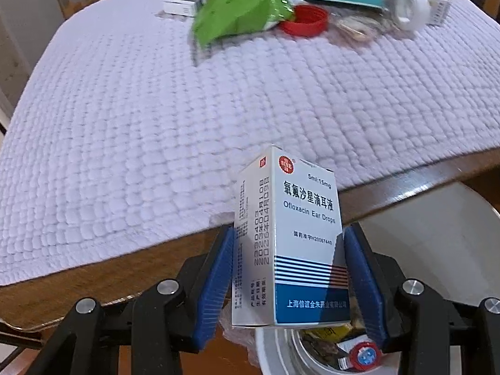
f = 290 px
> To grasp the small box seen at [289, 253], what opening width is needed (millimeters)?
43 millimeters
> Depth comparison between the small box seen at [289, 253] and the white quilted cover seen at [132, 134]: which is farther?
the white quilted cover
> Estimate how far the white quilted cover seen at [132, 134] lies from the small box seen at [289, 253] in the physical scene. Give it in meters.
0.149 meters
